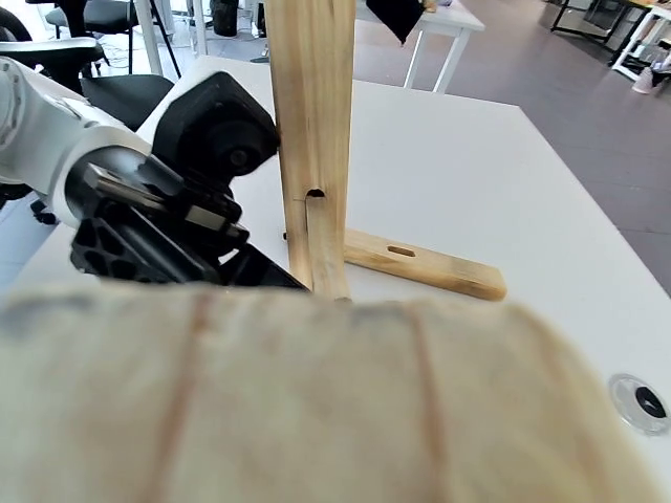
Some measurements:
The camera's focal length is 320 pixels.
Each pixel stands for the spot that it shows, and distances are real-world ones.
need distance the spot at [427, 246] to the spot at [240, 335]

0.318 metres

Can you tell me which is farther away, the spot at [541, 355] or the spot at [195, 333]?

the spot at [541, 355]

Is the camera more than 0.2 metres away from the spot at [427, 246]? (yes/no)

yes

